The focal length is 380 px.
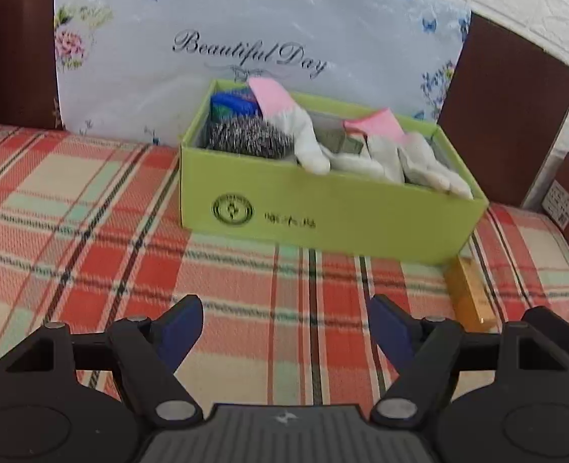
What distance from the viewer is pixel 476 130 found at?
43.2 cm

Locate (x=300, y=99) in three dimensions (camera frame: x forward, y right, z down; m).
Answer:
(0.403, 0.018, -0.147)

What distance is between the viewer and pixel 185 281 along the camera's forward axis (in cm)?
29.3

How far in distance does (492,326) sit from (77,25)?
53.3cm

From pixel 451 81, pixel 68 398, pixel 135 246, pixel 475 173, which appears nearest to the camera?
pixel 68 398

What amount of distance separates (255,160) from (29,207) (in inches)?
9.19

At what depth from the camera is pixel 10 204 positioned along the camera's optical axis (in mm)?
303

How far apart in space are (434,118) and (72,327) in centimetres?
44.2

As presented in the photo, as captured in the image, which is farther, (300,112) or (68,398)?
(300,112)

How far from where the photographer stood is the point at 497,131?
1.418 ft

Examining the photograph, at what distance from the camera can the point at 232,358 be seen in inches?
9.99

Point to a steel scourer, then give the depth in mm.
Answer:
(245, 135), 311 mm

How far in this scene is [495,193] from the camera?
0.497m

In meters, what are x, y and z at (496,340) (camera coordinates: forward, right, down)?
(0.086, 0.057, 0.030)

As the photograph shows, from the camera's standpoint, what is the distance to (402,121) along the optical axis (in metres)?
0.419

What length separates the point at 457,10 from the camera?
1.105 ft

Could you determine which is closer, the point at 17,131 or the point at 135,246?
the point at 135,246

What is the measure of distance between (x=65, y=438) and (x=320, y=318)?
25.5cm
